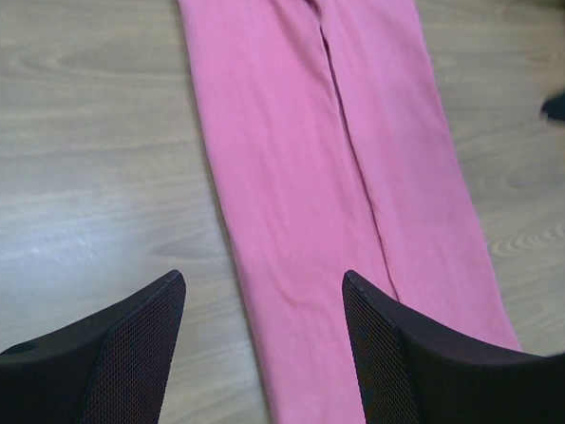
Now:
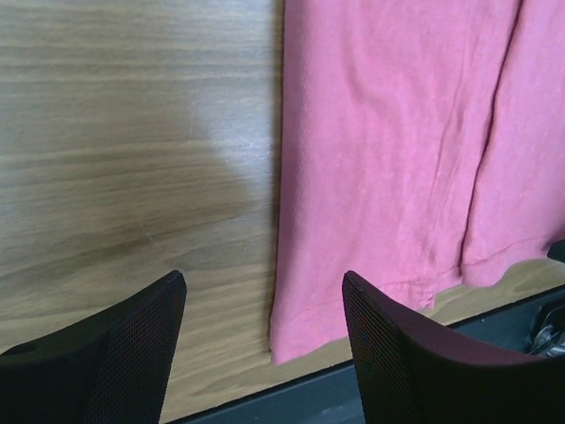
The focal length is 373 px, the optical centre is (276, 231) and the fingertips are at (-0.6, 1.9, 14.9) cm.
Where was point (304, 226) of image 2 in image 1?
[282, 392]
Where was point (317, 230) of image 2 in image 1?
[293, 393]
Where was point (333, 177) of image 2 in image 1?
[293, 355]
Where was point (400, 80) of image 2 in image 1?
[316, 288]
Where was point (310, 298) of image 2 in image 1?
out of view
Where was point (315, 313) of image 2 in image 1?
out of view
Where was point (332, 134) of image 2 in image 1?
[282, 329]
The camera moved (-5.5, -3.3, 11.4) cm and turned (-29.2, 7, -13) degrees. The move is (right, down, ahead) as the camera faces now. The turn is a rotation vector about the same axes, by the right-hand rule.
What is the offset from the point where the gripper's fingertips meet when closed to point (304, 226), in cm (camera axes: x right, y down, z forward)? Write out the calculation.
Match in image 1: (282, 392)
Lens distortion: small
With the camera's turn undone = (282, 392) rotated by (29.2, -7, 13) degrees = (224, 187)
Parallax in x = 224 − 304 = -80 px
Pixels from centre = 224 − 276 = -52 px
Depth = (focal length × move right − pixels from centre × move ahead) ÷ parallax = (373 × (-5.5) − (-52) × 11.4) ÷ (-80) = (-2051.5 − (-592.8)) ÷ (-80) = -1458.7 ÷ (-80) = 18.2 cm
Right of the camera = (x − centre x) × depth ÷ focal length = (304 − 276) × 18.2 ÷ 373 = 1.4 cm
Down from the camera = (y − centre y) × depth ÷ focal length = (226 − 231) × 18.2 ÷ 373 = -0.2 cm
Offset = (right, down, depth) − fingertips = (1.4, -0.2, 18.2) − (-0.6, 1.9, 14.9) = (2.0, -2.1, 3.3) cm
Would the fingertips close on that exact spot? no
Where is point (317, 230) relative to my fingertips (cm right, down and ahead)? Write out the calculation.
Match in image 1: (293, 393)
Lens distortion: small
With the camera's turn undone = (293, 393) rotated by (29.2, -7, 13) degrees = (234, 190)
Parallax in x = 234 − 317 = -83 px
Pixels from centre = 234 − 276 = -42 px
Depth = (focal length × move right − pixels from centre × move ahead) ÷ parallax = (373 × (-5.5) − (-42) × 11.4) ÷ (-83) = (-2051.5 − (-478.8)) ÷ (-83) = -1572.7 ÷ (-83) = 18.9 cm
Right of the camera = (x − centre x) × depth ÷ focal length = (317 − 276) × 18.9 ÷ 373 = 2.1 cm
Down from the camera = (y − centre y) × depth ÷ focal length = (230 − 231) × 18.9 ÷ 373 = -0.1 cm
Offset = (right, down, depth) − fingertips = (2.1, -0.1, 18.9) − (-0.6, 1.9, 14.9) = (2.7, -2.0, 4.0) cm
Would the fingertips close on that exact spot? no
